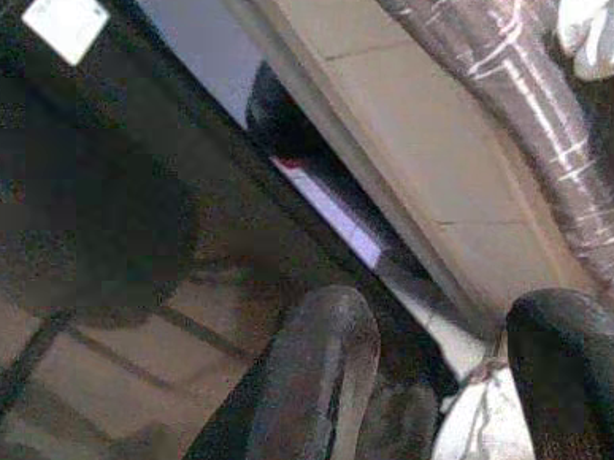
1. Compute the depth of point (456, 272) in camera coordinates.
Approx. 984 mm
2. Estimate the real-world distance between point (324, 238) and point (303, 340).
Approx. 641 mm
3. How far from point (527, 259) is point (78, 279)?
Approx. 559 mm
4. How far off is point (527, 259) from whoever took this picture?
Approx. 825 mm
